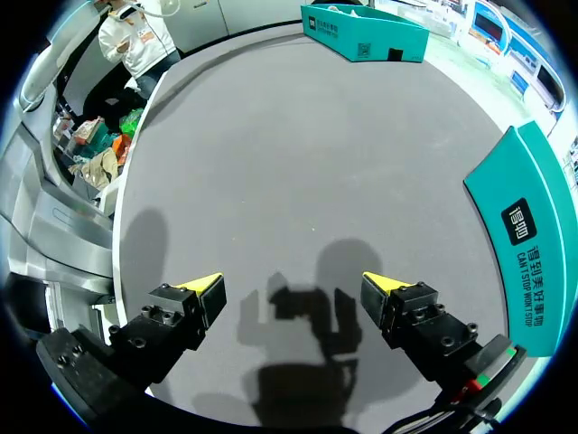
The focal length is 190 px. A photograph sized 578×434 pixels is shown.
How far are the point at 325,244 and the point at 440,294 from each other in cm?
16.5

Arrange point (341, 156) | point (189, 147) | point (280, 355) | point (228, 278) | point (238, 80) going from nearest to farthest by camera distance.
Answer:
point (280, 355)
point (228, 278)
point (341, 156)
point (189, 147)
point (238, 80)

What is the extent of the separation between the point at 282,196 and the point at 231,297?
0.14 m

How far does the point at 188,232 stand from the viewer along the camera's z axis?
9.49 inches

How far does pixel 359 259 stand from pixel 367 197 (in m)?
0.08

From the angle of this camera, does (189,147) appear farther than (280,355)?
Yes

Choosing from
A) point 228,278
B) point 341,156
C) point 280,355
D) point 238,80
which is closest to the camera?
point 280,355

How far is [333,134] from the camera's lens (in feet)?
0.91

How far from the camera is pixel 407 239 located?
0.20 meters

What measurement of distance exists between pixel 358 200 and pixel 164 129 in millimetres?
449

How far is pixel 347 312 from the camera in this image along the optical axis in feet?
0.59

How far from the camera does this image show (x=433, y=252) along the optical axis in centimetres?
18.9

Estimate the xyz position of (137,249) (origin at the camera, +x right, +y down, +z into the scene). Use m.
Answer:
(-0.265, 0.070, 0.242)

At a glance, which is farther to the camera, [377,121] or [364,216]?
[377,121]

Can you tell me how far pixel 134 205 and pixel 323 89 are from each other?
44.5 cm

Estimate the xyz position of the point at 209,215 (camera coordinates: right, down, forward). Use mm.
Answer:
(-116, 10, 248)

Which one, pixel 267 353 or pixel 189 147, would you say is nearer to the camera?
pixel 267 353

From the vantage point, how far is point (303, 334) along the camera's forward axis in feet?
0.57

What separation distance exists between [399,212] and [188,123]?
1.423 ft

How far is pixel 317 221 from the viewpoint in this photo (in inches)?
8.87

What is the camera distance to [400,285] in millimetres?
83

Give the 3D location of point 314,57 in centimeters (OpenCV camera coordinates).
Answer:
(6.0, -41.4, 40.6)

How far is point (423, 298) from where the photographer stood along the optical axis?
6.2 centimetres
